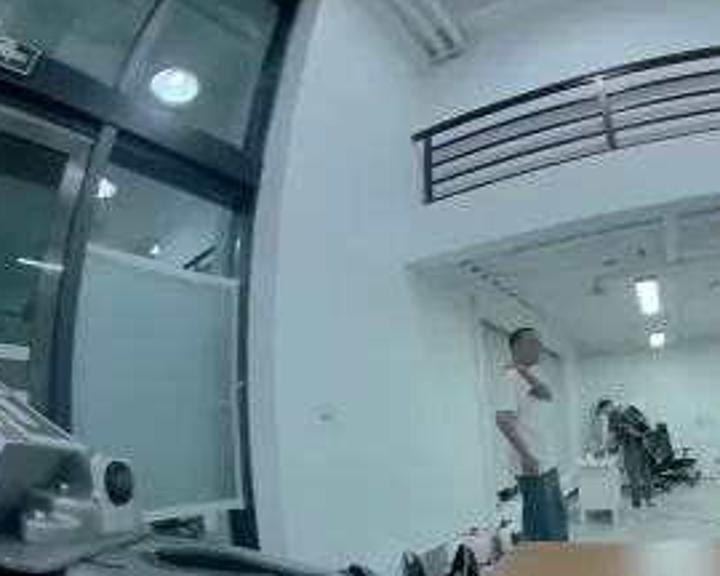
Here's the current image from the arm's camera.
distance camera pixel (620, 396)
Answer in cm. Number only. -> 450.3
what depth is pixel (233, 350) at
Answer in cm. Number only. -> 226.4
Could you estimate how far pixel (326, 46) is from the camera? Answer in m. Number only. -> 2.856
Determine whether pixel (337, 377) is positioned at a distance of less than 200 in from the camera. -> Yes
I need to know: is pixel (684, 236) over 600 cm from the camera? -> No
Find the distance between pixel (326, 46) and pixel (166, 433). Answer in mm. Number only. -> 2540
